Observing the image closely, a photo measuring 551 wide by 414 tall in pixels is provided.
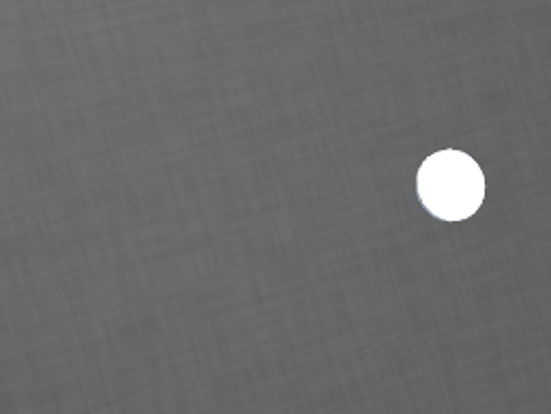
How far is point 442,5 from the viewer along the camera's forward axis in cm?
17.9

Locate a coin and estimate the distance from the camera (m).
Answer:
(451, 185), 0.171 m

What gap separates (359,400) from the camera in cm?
16.0

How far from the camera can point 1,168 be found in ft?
0.485

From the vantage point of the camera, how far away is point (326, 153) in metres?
0.166

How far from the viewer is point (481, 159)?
0.176 metres

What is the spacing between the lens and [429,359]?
0.542 feet

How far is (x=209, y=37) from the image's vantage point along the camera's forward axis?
0.535 ft

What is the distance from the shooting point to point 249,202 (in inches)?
6.30
